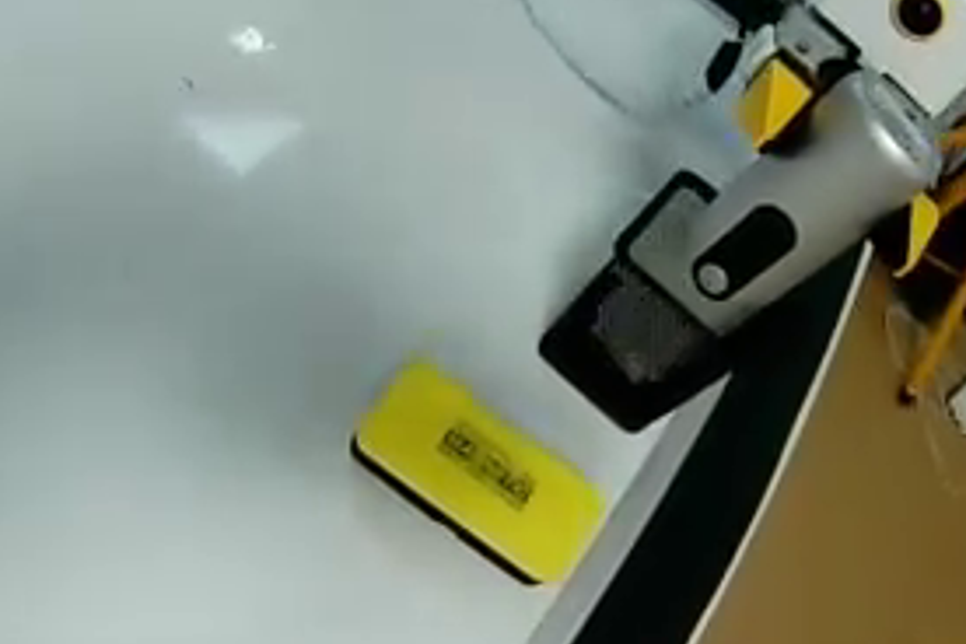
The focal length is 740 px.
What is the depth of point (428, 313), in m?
0.369
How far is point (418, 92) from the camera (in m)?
0.429
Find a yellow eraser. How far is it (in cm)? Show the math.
Position in the image: (523, 505)
Endpoints: (380, 401), (583, 551)
Size in pixels = √((583 − 380)² + (551 − 401)²) = 252 px
Real size ≈ 11.0 cm
Depth = focal length × real size ÷ size in pixels = 740 × 11.0 ÷ 252 = 32.3 cm
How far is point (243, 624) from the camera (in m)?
0.280
